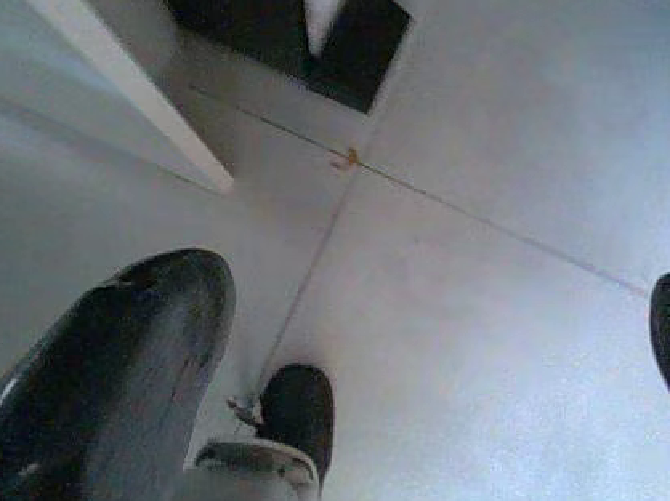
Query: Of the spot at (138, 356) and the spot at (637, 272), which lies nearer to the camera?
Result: The spot at (138, 356), it seems.
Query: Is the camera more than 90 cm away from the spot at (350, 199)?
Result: No.
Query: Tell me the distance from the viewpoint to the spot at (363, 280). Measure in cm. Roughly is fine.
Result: Maybe 64 cm.
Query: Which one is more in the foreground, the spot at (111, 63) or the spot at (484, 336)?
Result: The spot at (111, 63) is closer.
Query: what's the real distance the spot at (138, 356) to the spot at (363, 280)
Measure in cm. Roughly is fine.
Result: Approximately 57 cm.
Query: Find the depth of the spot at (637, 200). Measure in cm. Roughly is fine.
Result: Roughly 65 cm.
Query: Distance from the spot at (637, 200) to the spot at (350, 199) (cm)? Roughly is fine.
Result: Roughly 30 cm in a straight line.
